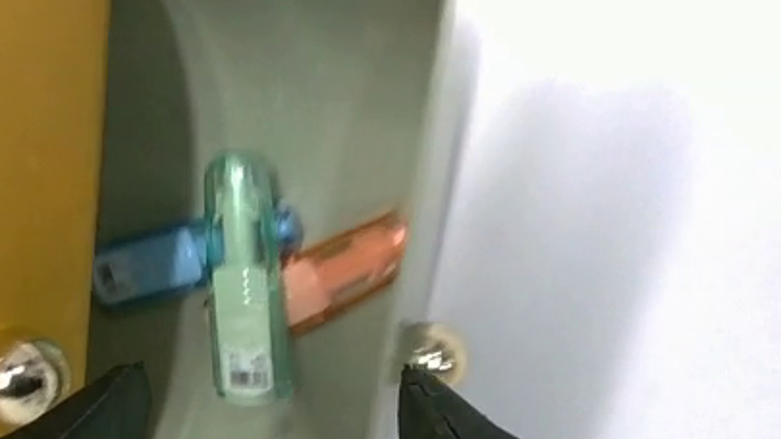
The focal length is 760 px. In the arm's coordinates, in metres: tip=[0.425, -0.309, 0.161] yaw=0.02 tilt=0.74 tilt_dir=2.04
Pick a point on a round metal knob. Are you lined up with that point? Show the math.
Round metal knob: pixel (29, 376)
Going straight down, the gripper lands at: (404, 275)
Error right in the picture ≈ -0.062 m
Error up in the picture ≈ -0.007 m
Picture right, in the arm's axes = (cos(yaw), sin(yaw)) = (cos(0.02), sin(0.02)) = (1.000, 0.020)
Picture up, in the arm's axes = (-sin(yaw), cos(yaw)) = (-0.020, 1.000)
Move = error right × picture right + error up × picture up = -0.062 × (1.000, 0.020) + (-0.007) × (-0.020, 1.000) = (-0.062, -0.008) m
Goal = tip + move = (0.425, -0.309) + (-0.062, -0.008) = (0.363, -0.317) m
Distance to move = √((-0.062)² + (-0.008)²) = 0.063 m
Lined up (within 0.02 m)? 0.063 ≥ 0.02, so no
